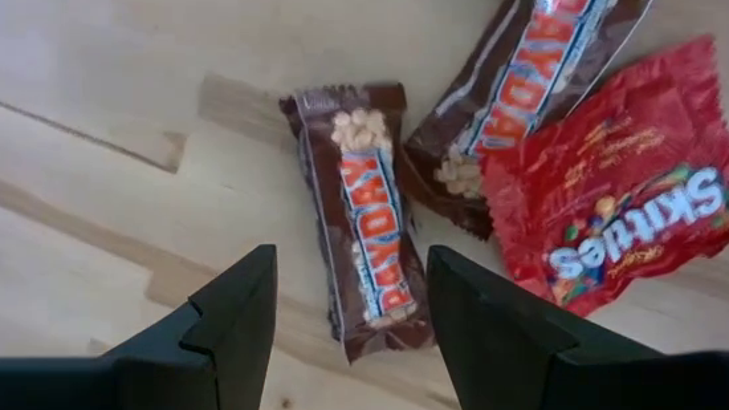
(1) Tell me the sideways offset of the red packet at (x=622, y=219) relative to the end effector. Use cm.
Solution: Right: 8.7 cm.
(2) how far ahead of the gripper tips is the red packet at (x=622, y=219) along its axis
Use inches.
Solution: 1.3 in.
